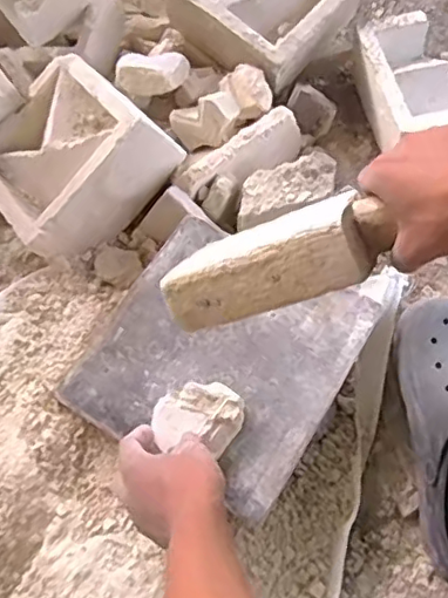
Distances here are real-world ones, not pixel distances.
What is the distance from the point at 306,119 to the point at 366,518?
1.600ft

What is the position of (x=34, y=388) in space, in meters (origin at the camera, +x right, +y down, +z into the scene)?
(-0.189, 0.088, 0.693)

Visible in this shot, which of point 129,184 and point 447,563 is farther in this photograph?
point 129,184

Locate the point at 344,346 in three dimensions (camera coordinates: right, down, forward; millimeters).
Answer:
(120, 47, 665)

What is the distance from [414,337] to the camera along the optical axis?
0.655 meters

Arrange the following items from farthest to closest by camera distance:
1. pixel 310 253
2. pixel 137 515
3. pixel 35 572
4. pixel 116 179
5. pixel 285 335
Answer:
pixel 116 179 → pixel 285 335 → pixel 35 572 → pixel 137 515 → pixel 310 253

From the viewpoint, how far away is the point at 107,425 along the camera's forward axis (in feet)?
2.164

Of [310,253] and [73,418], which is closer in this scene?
[310,253]

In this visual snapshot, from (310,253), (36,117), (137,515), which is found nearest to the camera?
(310,253)

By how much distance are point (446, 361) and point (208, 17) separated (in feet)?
1.715

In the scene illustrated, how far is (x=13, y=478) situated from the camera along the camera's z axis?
2.115 feet

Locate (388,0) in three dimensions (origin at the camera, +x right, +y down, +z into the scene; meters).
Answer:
(0.256, -0.464, 0.983)

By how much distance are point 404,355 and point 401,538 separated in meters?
0.174

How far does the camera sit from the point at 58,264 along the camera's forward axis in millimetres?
796

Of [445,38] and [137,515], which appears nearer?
[137,515]

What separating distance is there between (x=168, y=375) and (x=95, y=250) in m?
0.213

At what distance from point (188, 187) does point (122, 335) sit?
0.643ft

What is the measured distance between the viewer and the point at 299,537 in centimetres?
63.8

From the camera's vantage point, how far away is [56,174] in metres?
0.783

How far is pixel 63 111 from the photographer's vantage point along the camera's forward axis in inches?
31.39

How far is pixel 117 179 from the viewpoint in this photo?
769 millimetres

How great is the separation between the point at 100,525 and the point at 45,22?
606 millimetres

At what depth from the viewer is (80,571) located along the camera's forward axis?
0.611 metres
